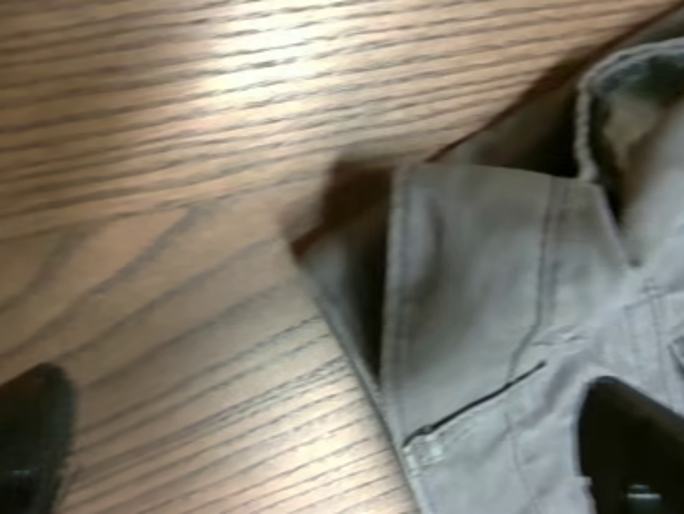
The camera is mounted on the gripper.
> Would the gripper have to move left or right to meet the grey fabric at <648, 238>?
Right.
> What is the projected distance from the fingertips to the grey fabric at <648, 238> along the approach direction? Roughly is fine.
About 6 centimetres.
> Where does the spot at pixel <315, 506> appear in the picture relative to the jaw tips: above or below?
Below.
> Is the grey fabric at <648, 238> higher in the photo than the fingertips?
Yes.
